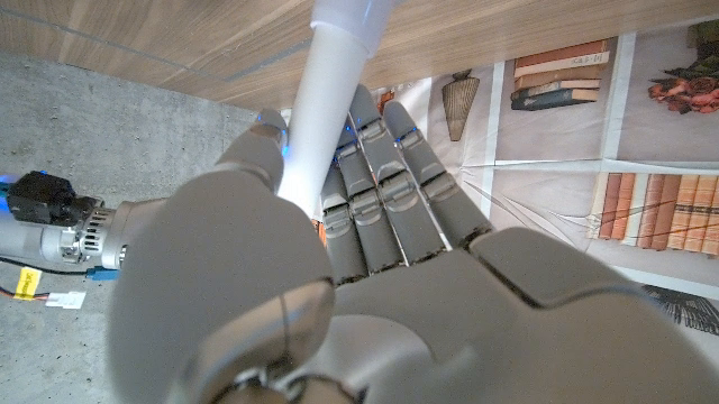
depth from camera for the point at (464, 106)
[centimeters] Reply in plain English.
The depth of the point at (464, 106) is 53.1 cm.
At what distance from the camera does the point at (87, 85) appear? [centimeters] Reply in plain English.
In camera coordinates, the point at (87, 85) has a depth of 60.0 cm.
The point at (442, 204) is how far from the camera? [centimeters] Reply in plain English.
The z-distance from the camera to the point at (442, 204) is 11.2 cm.
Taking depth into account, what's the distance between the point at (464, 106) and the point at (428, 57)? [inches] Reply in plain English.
As the crow flies, the point at (464, 106) to the point at (428, 57) is 4.9 in.
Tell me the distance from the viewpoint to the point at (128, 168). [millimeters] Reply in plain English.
Measured from the camera, the point at (128, 168) is 672 mm away.
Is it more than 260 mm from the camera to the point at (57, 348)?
yes
